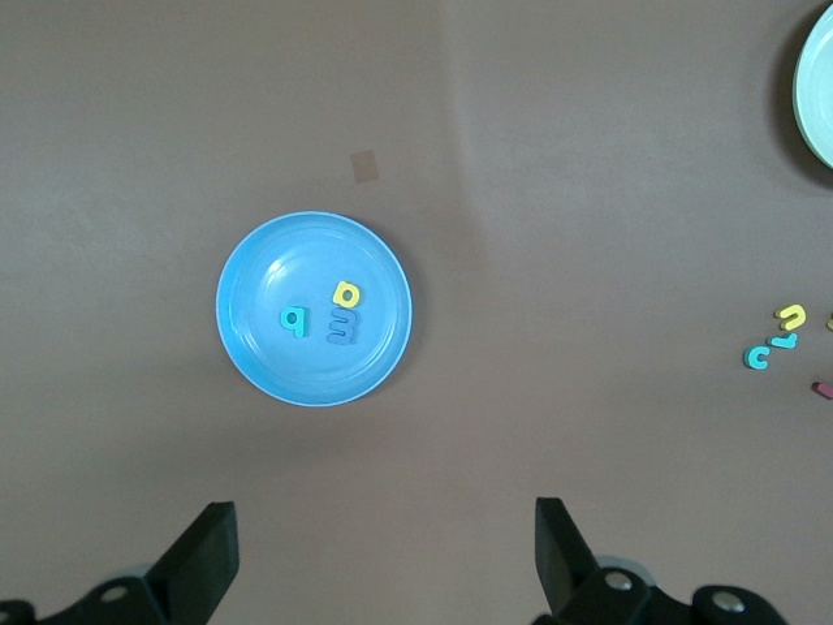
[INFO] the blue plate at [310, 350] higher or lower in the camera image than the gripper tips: higher
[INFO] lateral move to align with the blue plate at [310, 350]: 10.7 centimeters to the left
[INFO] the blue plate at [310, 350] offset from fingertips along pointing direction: 36.9 centimeters
